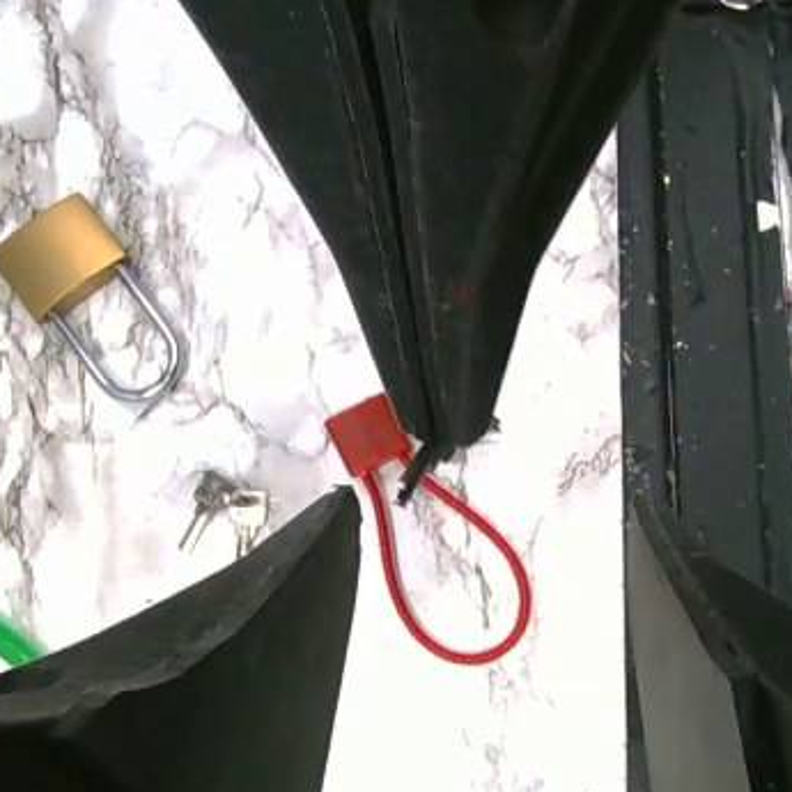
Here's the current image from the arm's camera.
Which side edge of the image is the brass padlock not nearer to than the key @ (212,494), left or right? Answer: right
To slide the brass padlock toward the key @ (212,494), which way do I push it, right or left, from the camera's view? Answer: right
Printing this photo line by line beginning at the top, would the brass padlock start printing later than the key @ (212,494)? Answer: no
